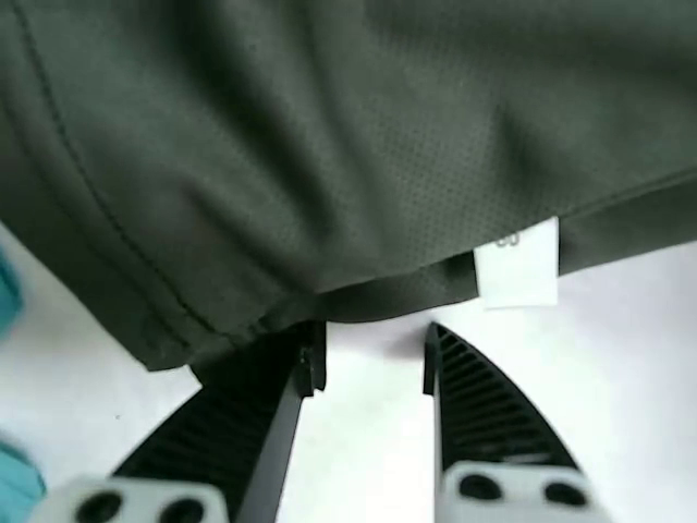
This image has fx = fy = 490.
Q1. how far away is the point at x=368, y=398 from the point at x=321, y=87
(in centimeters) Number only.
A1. 7.9

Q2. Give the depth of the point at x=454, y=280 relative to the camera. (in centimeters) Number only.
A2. 11.3

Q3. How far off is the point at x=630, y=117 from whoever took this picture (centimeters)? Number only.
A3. 9.2

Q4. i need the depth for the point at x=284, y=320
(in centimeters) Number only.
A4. 11.7

